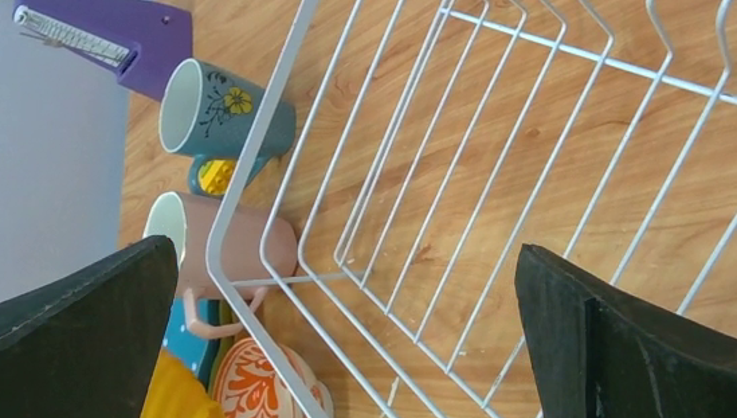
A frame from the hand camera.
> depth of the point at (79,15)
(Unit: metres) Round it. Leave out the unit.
0.67
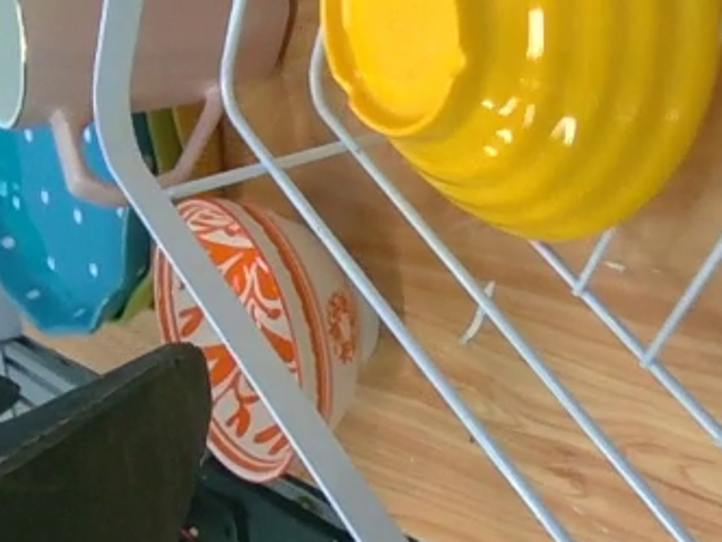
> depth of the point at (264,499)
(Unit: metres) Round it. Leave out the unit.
0.52
